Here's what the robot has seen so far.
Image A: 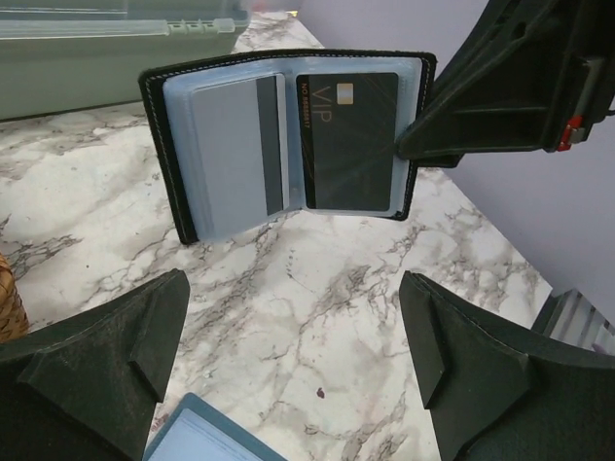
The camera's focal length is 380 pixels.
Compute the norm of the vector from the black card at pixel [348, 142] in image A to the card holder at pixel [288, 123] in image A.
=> ~0.036 m
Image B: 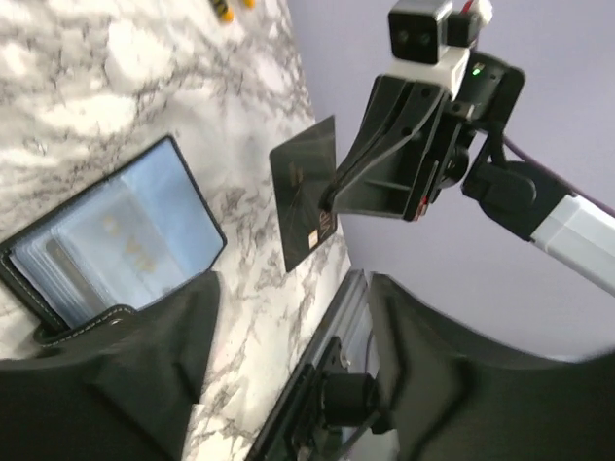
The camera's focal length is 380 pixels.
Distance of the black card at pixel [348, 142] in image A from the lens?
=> ~0.217 m
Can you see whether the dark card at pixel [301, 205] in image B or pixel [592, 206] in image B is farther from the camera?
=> Pixel [592, 206] in image B
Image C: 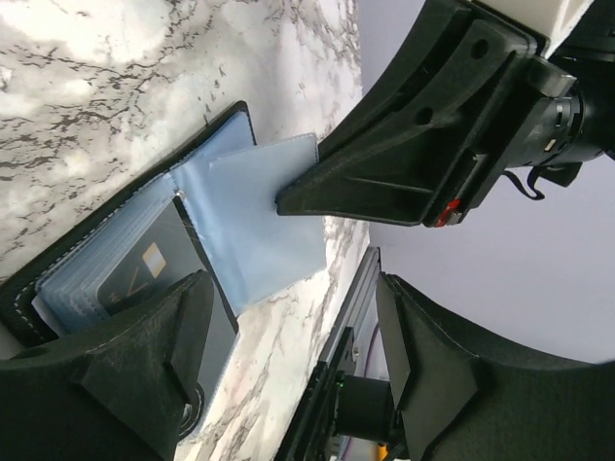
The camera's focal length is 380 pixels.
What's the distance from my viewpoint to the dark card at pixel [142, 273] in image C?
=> ~0.132 m
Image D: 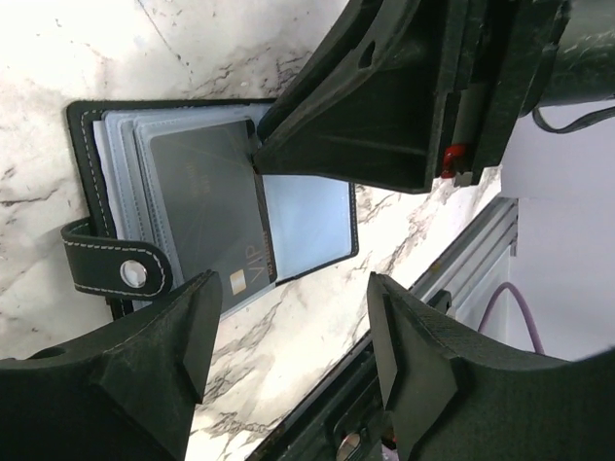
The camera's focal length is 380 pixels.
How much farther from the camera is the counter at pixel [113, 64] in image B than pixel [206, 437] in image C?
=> 0.055 m
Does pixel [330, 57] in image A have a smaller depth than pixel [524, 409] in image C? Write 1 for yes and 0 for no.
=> 0
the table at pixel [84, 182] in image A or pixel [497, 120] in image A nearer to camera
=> Pixel [497, 120] in image A
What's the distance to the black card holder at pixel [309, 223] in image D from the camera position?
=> ~0.225 m
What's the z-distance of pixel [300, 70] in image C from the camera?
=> ~0.314 m
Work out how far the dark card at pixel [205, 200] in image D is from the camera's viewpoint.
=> ~0.167 m
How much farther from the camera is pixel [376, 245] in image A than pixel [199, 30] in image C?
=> 0.308 m
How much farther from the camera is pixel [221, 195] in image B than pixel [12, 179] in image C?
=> 0.246 m
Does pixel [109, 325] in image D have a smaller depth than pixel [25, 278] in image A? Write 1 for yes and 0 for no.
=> 1
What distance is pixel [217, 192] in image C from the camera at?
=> ~0.180 m
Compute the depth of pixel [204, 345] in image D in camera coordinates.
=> ~0.130 m
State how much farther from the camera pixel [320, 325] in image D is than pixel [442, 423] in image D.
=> ~0.194 m
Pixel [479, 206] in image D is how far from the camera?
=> ~0.443 m
